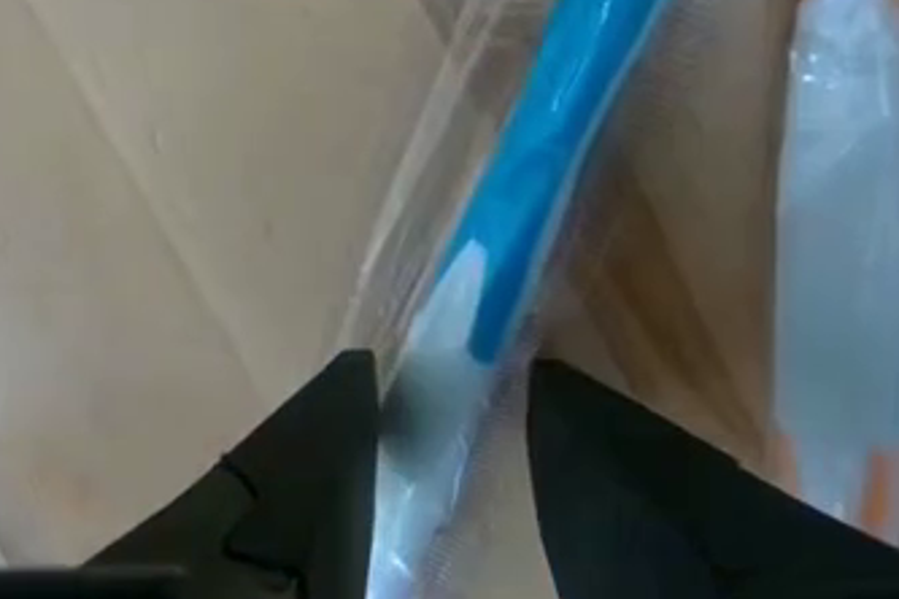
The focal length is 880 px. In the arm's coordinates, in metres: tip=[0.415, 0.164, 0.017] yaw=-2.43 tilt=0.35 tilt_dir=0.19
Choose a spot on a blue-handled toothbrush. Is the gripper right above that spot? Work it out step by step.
Blue-handled toothbrush: at (541, 206)
Spot straight below the gripper: (452, 389)
Offset right in the picture ≈ 0.012 m
Offset up in the picture ≈ 0.025 m
Picture right, in the arm's axes = (cos(yaw), sin(yaw)) = (cos(-2.43), sin(-2.43)) = (-0.757, -0.653)
Picture up, in the arm's axes = (-sin(yaw), cos(yaw)) = (0.653, -0.757)
Move = offset right × picture right + offset up × picture up = 0.012 × (-0.757, -0.653) + 0.025 × (0.653, -0.757) = (0.007, -0.027) m
New position = tip + move = (0.415, 0.164) + (0.007, -0.027) = (0.422, 0.137) m
Length of the move = √(0.007² + (-0.027)²) = 0.028 m
Lined up (within 0.02 m)? 0.028 ≥ 0.02, so no
